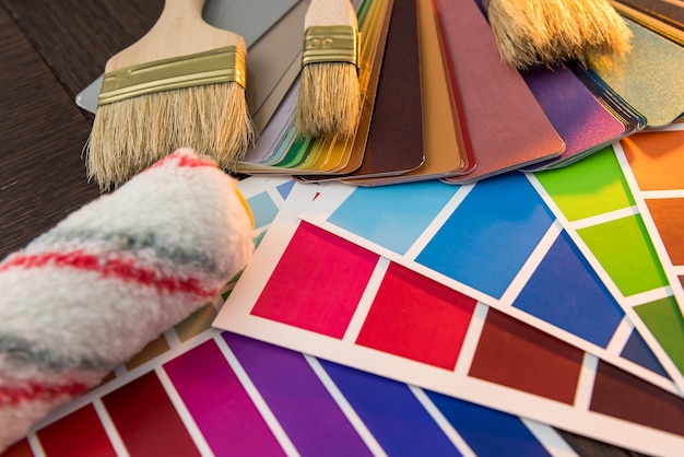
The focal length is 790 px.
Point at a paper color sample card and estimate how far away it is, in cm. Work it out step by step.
Position in the image: (494, 258)
Edges: (330, 189), (677, 373)
Span in the image = √((677 - 330)² + (373 - 189)²) = 393 px
Real span ≈ 15.5 cm
Depth = focal length · real span / span in the image = 790 · 15.5 / 393 = 31.2 cm
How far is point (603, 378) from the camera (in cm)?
28.1
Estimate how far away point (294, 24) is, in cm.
38.6
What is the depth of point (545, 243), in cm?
31.2
